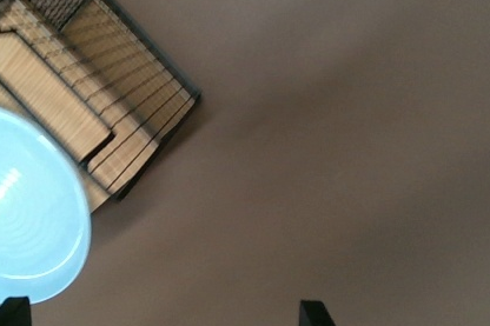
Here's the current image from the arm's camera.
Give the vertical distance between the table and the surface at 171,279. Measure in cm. roughly 0.0 cm
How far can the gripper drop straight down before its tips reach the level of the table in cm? roughly 34.0 cm
